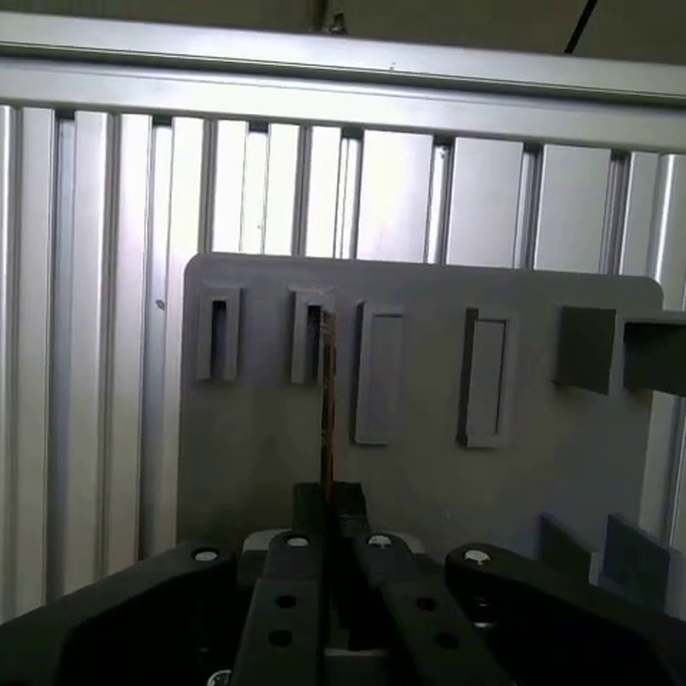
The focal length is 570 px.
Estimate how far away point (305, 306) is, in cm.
22.0
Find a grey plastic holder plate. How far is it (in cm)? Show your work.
Location: (462, 439)
Endpoints: (181, 396), (648, 423)
Size in pixels = √((648 - 181)² + (423 - 396)²) = 468 px
Real size ≈ 20.5 cm
Distance = focal length · real size / size in pixels = 570 · 20.5 / 468 = 25.0 cm
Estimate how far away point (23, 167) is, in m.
0.233
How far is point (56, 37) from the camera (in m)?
0.227
